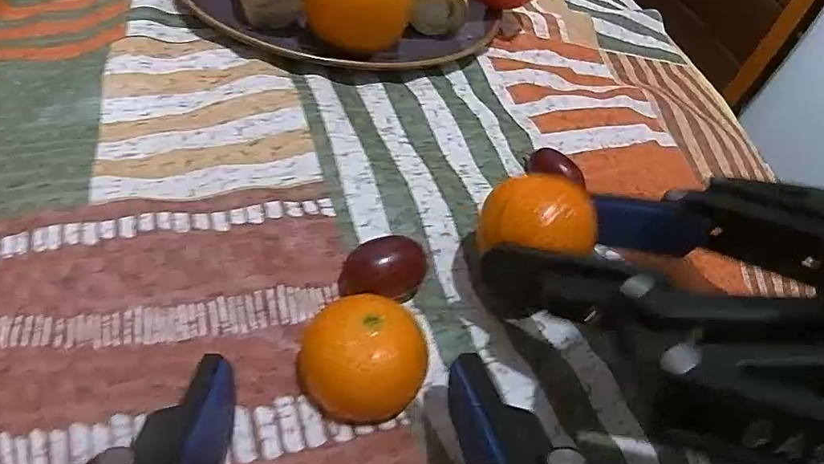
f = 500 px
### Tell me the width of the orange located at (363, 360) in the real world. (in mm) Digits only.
32

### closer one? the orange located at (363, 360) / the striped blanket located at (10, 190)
orange

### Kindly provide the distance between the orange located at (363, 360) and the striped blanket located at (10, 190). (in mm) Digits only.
139

